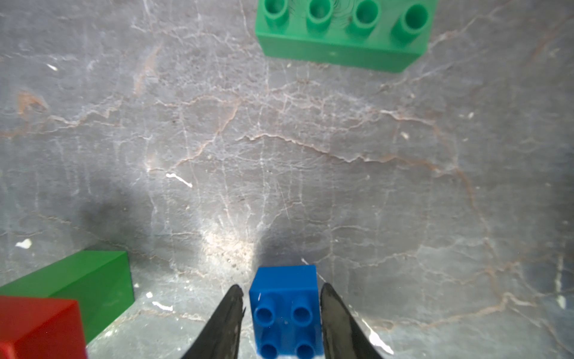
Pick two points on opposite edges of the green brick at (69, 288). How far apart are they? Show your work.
Actual size ≈ 4.3 cm
Edges: (57, 261), (92, 339)
Size in the image = √((92 − 57)² + (339 − 261)²) = 85 px
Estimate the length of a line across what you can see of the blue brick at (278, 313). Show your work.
Actual size ≈ 2.8 cm
Edges: (252, 316), (319, 310)
Size in the image = √((319 − 252)² + (316 − 310)²) = 67 px
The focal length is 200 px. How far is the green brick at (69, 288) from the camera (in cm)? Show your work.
Depth = focal length × actual size ÷ size in the image = 200 × 4.3 ÷ 85 = 10.1 cm
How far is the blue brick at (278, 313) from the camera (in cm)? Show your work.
Depth = focal length × actual size ÷ size in the image = 200 × 2.8 ÷ 67 = 8.4 cm
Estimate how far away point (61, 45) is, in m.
0.109
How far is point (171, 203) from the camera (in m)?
0.112
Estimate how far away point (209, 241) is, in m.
0.112
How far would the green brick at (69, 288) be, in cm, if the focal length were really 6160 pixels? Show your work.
Depth = focal length × actual size ÷ size in the image = 6160 × 4.3 ÷ 85 = 311.6 cm
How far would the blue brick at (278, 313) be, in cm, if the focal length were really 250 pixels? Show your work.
Depth = focal length × actual size ÷ size in the image = 250 × 2.8 ÷ 67 = 10.4 cm
